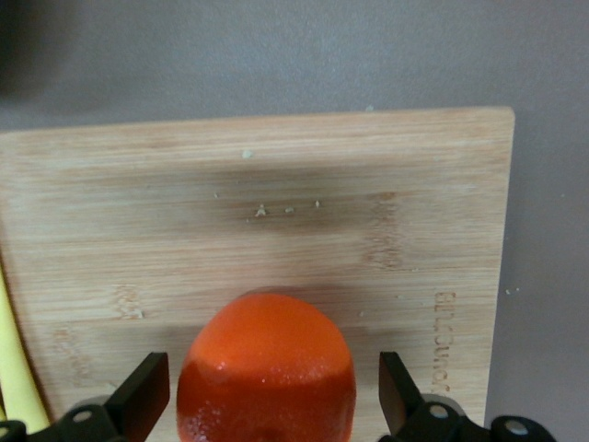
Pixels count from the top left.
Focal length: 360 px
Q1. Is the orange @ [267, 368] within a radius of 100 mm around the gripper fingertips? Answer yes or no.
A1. Yes.

